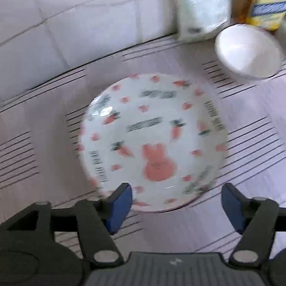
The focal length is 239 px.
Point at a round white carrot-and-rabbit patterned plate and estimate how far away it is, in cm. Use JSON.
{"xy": [152, 140], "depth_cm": 34.5}
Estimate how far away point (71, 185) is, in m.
0.339
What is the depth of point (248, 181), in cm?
35.2
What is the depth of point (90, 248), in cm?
6.4
